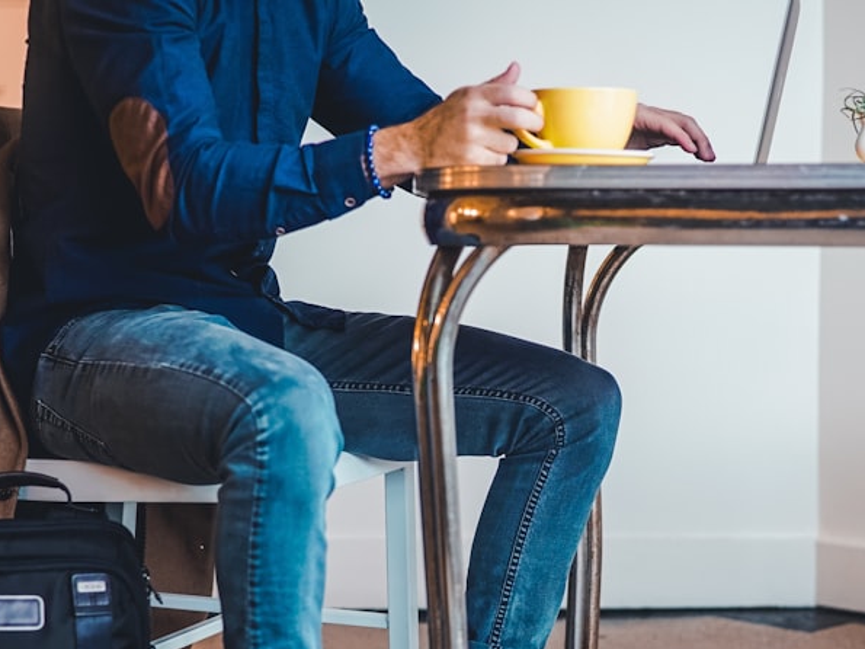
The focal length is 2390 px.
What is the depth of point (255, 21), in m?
2.873
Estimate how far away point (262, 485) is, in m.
2.480
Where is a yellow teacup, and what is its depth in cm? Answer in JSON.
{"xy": [583, 118], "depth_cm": 240.1}
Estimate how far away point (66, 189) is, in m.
2.791
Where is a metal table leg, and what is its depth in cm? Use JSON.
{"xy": [442, 578], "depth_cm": 244.1}
